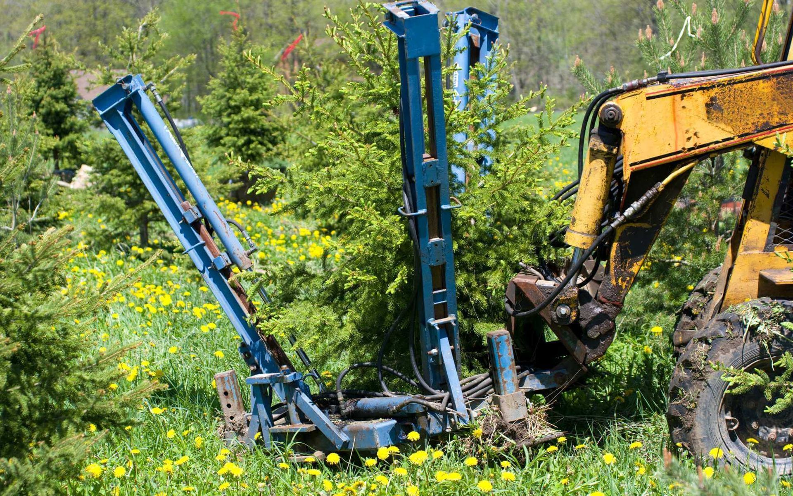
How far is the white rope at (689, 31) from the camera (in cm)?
518.0
